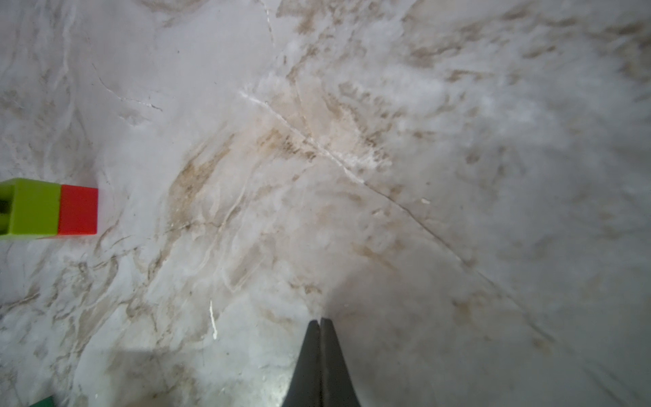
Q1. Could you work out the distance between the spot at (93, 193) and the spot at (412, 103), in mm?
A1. around 219 mm

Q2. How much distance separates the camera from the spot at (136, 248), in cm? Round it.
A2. around 15 cm

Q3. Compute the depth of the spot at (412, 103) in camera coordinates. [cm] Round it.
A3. around 10 cm

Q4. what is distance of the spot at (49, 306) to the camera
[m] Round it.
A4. around 0.18 m

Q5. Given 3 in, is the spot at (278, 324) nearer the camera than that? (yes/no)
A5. no

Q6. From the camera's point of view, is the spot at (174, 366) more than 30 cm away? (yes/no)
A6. no

